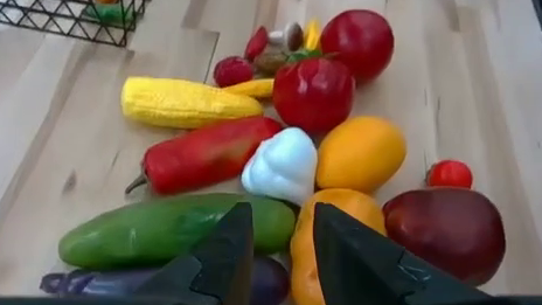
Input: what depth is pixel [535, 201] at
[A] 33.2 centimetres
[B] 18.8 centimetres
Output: A
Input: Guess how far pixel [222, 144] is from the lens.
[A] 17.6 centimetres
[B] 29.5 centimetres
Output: B
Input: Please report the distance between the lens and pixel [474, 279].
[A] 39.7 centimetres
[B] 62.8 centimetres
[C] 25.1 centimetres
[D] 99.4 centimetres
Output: C
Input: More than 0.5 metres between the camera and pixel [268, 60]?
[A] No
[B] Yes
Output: A
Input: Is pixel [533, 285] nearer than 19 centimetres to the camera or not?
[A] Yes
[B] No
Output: B
